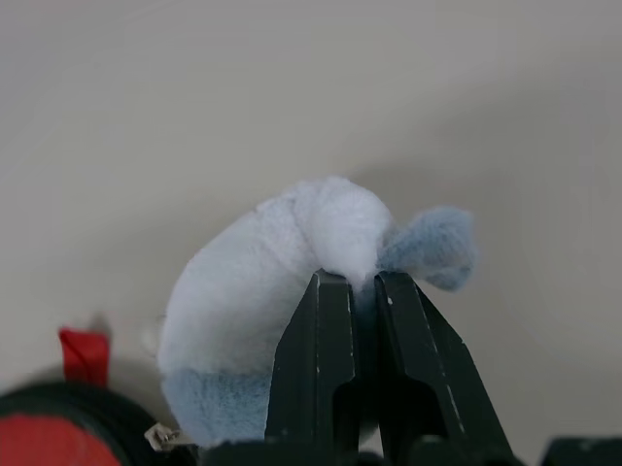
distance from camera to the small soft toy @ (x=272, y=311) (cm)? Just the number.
9.6

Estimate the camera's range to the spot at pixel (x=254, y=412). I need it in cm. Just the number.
9.2

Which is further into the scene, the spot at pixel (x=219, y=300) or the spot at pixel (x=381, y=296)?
spot at pixel (x=219, y=300)

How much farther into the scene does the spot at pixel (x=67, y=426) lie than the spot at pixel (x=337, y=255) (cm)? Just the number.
7.3

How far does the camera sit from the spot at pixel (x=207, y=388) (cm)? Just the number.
9.5

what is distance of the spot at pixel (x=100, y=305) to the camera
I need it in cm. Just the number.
18.9

